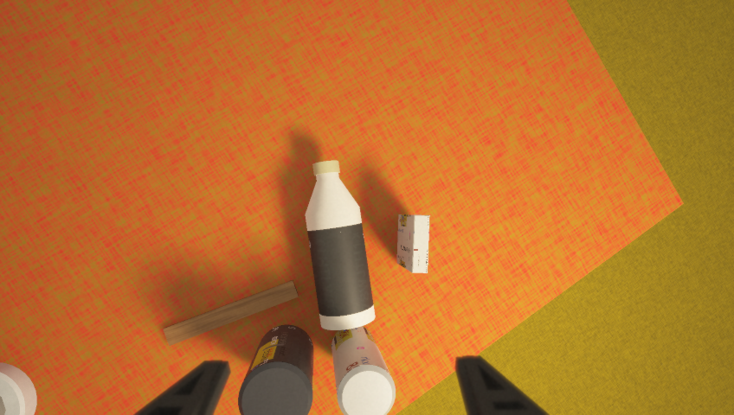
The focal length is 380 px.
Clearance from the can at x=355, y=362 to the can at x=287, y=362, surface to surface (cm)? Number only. 2.2
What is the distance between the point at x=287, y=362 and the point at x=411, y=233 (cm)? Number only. 17.8
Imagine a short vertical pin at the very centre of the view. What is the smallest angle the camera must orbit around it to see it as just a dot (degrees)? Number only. 8
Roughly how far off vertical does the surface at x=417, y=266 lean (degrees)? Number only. 89
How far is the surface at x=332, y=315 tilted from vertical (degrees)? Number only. 57
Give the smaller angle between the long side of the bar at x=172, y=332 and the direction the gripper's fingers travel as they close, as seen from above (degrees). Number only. 18
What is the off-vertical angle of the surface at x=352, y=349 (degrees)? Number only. 0
